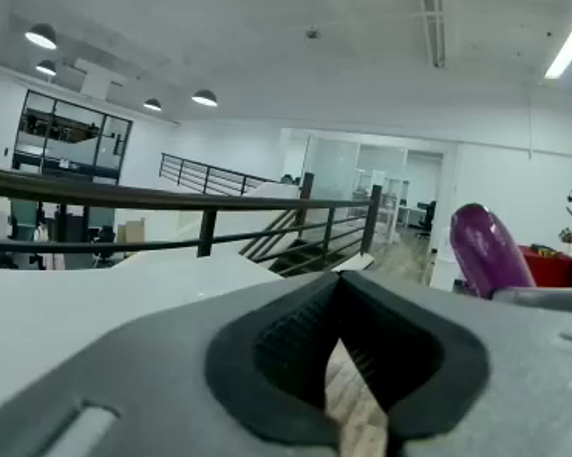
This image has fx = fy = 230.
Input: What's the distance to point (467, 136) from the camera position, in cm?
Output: Close to 277.6 cm.
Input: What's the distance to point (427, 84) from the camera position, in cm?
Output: Close to 292.8 cm.
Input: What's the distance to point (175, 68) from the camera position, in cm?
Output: Close to 491.0 cm.
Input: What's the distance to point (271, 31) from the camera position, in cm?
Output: Close to 292.7 cm.
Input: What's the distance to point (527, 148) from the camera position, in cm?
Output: Close to 223.4 cm.
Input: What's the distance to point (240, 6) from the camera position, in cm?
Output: Close to 261.5 cm.
